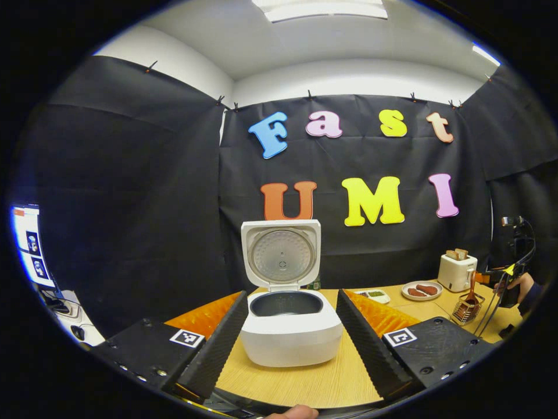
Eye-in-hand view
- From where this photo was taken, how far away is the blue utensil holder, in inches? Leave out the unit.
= blue utensil holder not found
- Can you tell how far the surface at column 378, row 310 is from the camera, in inches? Leave out the unit.
= 3.7
